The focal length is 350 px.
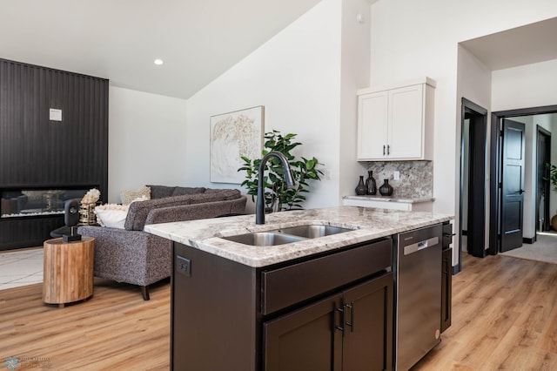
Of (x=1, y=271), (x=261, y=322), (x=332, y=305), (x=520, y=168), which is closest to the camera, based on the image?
(x=261, y=322)

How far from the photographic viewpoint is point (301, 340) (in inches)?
53.3

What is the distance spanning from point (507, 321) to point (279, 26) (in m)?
4.53

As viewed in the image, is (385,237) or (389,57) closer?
(385,237)

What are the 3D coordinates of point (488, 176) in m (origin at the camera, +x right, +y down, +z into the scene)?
(3.11, -0.14, 5.14)

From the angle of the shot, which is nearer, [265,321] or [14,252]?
[265,321]

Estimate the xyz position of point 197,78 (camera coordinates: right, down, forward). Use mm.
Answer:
(-1495, -1959, 6375)

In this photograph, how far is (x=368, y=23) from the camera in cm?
493

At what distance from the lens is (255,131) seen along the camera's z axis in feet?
18.6

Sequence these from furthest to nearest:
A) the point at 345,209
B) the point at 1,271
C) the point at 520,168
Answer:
the point at 520,168
the point at 1,271
the point at 345,209

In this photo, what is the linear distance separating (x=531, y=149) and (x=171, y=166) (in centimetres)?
664

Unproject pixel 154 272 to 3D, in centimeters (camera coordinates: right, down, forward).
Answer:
(-117, 82, 327)

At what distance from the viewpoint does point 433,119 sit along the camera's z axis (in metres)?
4.34

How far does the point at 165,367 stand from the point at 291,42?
14.5ft

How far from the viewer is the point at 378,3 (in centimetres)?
489

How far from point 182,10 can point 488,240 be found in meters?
5.45

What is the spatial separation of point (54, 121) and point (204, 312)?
516cm

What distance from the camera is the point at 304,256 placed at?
1364 millimetres

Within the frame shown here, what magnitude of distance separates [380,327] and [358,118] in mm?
3347

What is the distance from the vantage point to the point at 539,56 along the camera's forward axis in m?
4.51

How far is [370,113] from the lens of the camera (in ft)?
15.0

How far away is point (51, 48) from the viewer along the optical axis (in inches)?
190

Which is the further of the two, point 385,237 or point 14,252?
point 14,252
